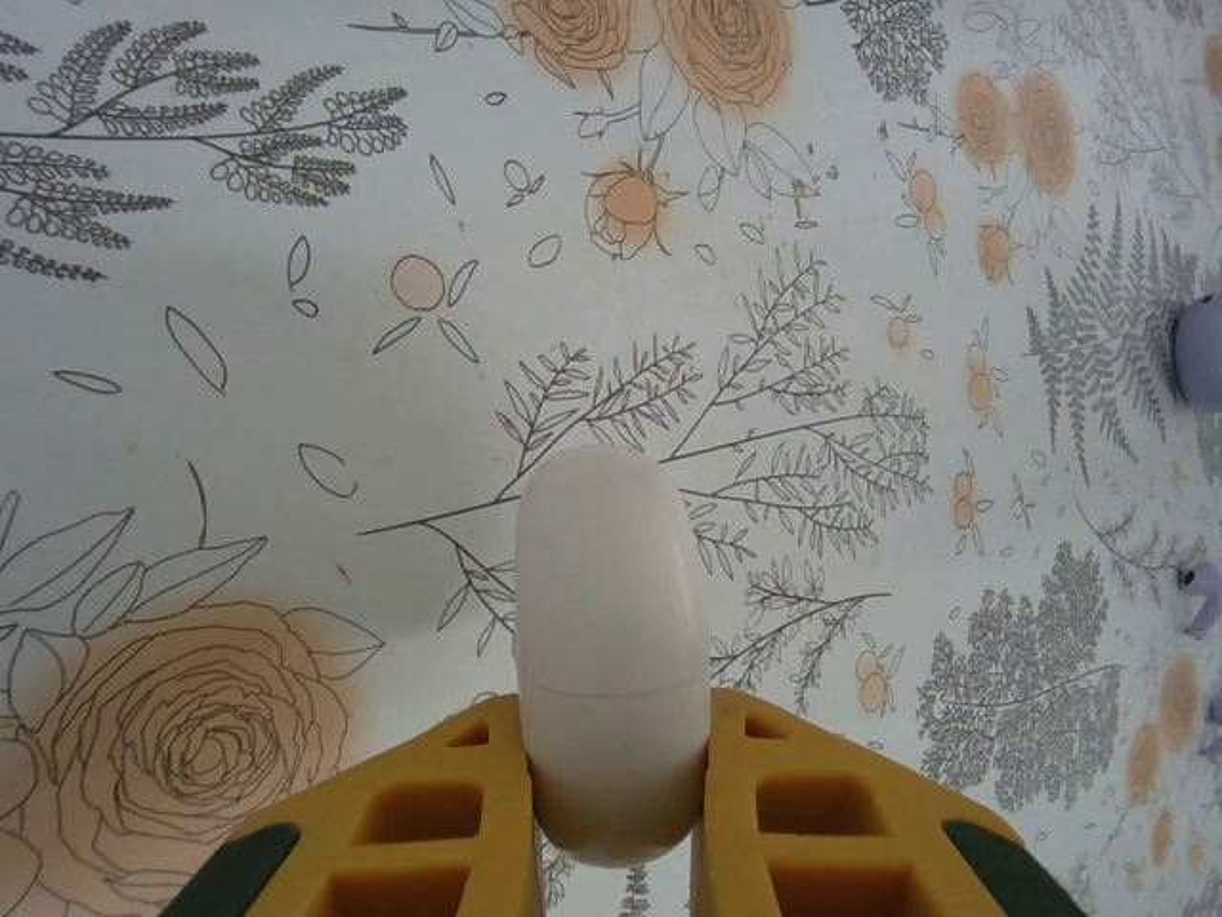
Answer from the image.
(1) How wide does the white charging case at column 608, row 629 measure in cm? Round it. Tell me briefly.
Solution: I'd estimate 2 cm.
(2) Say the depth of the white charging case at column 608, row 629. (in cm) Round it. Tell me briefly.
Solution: Approximately 7 cm.
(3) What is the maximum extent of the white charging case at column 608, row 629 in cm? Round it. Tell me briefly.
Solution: Estimated 4 cm.
